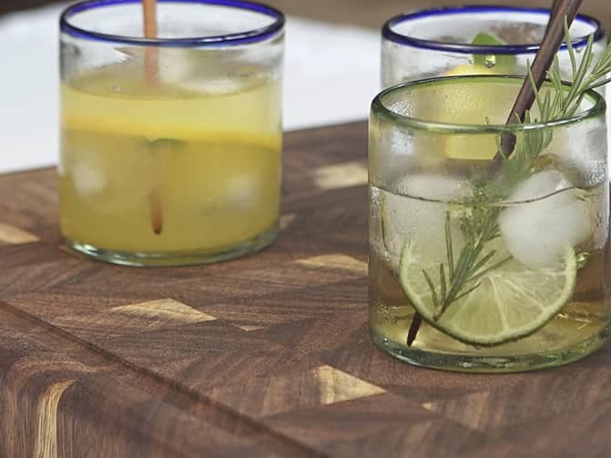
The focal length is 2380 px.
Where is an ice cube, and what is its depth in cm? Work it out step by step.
Location: (544, 219)
Endpoints: (520, 261), (568, 180)
Size in the image = √((568 − 520)² + (261 − 180)²) = 94 px
True size ≈ 3.1 cm
Depth = focal length × true size ÷ size in the image = 2380 × 3.1 ÷ 94 = 78.5 cm
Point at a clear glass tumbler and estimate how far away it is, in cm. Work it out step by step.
Location: (486, 229)
Endpoints: (453, 78), (516, 368)
Size in the image = √((516 − 453)² + (368 − 78)²) = 297 px
True size ≈ 9.8 cm
Depth = focal length × true size ÷ size in the image = 2380 × 9.8 ÷ 297 = 78.5 cm
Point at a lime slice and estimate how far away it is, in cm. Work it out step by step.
Location: (492, 296)
Endpoints: (402, 287), (568, 300)
Size in the image = √((568 − 402)² + (300 − 287)²) = 167 px
True size ≈ 5.5 cm
Depth = focal length × true size ÷ size in the image = 2380 × 5.5 ÷ 167 = 78.4 cm
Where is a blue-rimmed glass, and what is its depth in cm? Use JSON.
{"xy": [169, 130], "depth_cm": 91.5}
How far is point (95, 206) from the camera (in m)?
0.929
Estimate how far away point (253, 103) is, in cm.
93.4
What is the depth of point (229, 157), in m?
0.929
